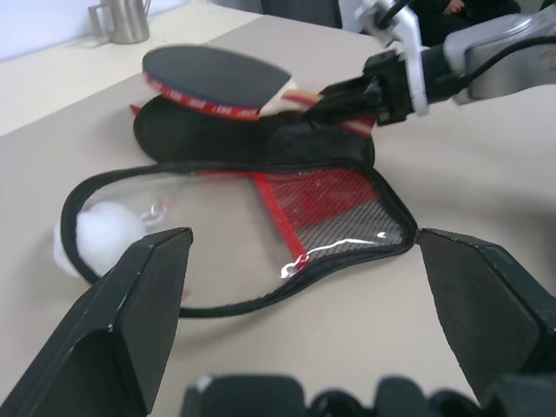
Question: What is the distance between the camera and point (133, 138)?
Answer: 16.0 inches, roughly.

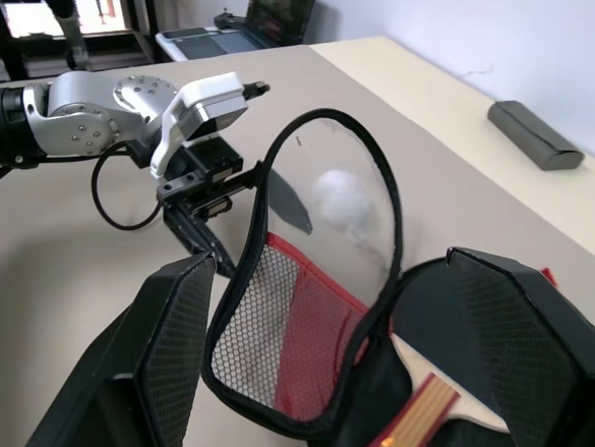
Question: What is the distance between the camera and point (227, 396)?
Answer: 8.7 inches, roughly.

